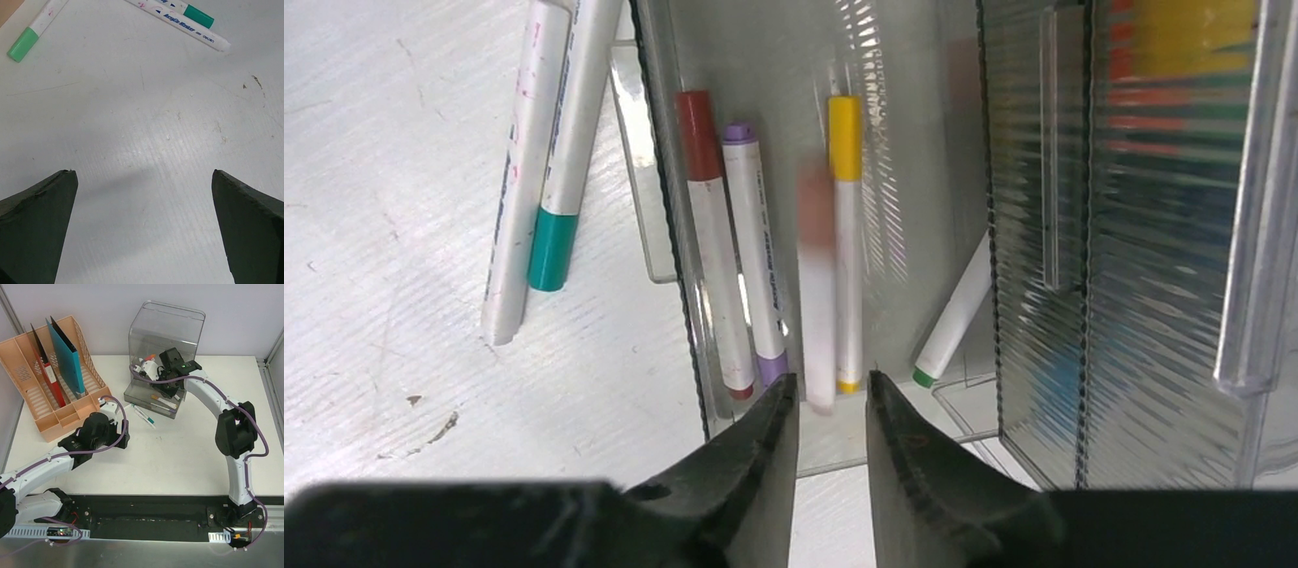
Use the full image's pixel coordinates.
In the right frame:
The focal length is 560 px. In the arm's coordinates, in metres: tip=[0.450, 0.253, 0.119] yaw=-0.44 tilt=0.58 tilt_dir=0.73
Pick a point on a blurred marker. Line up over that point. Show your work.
Blurred marker: at (816, 298)
Going straight down, the gripper lands at: (780, 288)
Gap right in the picture ≈ 0.015 m
Gap up in the picture ≈ -0.005 m
Picture right, in the arm's axes = (cos(yaw), sin(yaw)) = (cos(-0.44), sin(-0.44)) = (0.905, -0.426)
Picture up, in the arm's axes = (-sin(yaw), cos(yaw)) = (0.426, 0.905)
Move = gap right × picture right + gap up × picture up = 0.015 × (0.905, -0.426) + (-0.005) × (0.426, 0.905) = (0.011, -0.011) m
Goal = tip + move = (0.450, 0.253) + (0.011, -0.011) = (0.461, 0.242) m
Length of the move = √(0.011² + (-0.011)²) = 0.016 m
Lined up to begin with (within 0.02 m)? 0.016 < 0.02, so yes
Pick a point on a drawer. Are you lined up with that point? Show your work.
Drawer: at (908, 193)
Going straight down, the gripper lands at: (780, 288)
Gap right in the picture ≈ 0.056 m
Gap up in the picture ≈ 0.035 m
Picture right, in the arm's axes = (cos(yaw), sin(yaw)) = (cos(-0.44), sin(-0.44)) = (0.905, -0.426)
Picture up, in the arm's axes = (-sin(yaw), cos(yaw)) = (0.426, 0.905)
Move = gap right × picture right + gap up × picture up = 0.056 × (0.905, -0.426) + 0.035 × (0.426, 0.905) = (0.066, 0.008) m
Goal = tip + move = (0.450, 0.253) + (0.066, 0.008) = (0.516, 0.261) m
Length of the move = √(0.066² + 0.008²) = 0.066 m
Lined up (within 0.02 m)? 0.066 ≥ 0.02, so no
